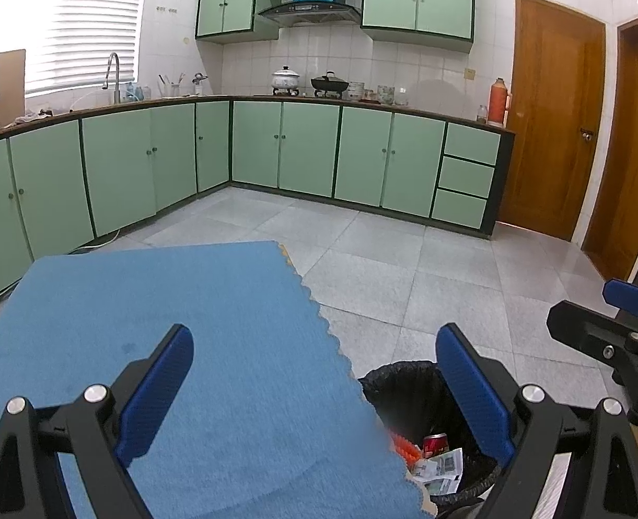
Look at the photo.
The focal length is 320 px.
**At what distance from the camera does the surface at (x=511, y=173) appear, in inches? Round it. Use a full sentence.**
In camera coordinates, the surface at (x=511, y=173) has a depth of 88 in.

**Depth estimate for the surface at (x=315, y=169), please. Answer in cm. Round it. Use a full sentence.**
The z-distance from the camera to the surface at (x=315, y=169) is 231 cm.

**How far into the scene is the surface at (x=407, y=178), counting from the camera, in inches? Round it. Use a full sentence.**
The distance from the camera to the surface at (x=407, y=178) is 82 in.

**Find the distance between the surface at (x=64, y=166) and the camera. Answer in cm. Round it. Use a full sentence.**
The surface at (x=64, y=166) is at a depth of 119 cm.

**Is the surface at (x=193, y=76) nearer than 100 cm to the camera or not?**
no

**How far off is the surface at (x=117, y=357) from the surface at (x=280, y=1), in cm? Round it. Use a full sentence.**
The estimated distance from the surface at (x=117, y=357) to the surface at (x=280, y=1) is 312 cm.

